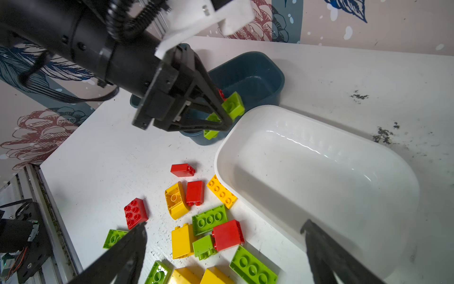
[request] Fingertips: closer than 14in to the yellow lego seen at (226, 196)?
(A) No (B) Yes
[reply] B
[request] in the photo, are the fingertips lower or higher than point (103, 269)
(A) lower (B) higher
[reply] B
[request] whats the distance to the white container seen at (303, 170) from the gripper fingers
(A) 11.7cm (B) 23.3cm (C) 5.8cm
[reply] B
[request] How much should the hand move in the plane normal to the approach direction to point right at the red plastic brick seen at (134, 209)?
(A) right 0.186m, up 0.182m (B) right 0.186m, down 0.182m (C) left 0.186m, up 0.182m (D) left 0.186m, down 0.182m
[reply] D
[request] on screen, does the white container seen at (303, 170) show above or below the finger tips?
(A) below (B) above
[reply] B
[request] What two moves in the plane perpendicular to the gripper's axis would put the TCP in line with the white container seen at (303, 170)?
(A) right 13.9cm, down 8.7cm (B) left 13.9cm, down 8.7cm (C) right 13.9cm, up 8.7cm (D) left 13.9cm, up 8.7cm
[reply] A
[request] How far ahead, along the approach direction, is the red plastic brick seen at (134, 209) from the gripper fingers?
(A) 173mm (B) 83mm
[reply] A
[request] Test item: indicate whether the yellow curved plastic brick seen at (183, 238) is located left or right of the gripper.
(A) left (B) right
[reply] A
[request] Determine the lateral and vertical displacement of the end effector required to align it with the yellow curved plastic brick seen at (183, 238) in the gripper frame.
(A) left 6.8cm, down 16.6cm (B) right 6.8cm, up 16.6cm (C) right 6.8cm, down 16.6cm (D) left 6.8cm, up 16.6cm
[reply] A
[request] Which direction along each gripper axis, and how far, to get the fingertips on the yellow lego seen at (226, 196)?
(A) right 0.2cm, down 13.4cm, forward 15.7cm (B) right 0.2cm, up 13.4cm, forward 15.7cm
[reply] A
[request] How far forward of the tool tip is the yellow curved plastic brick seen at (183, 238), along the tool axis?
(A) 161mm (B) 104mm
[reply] B
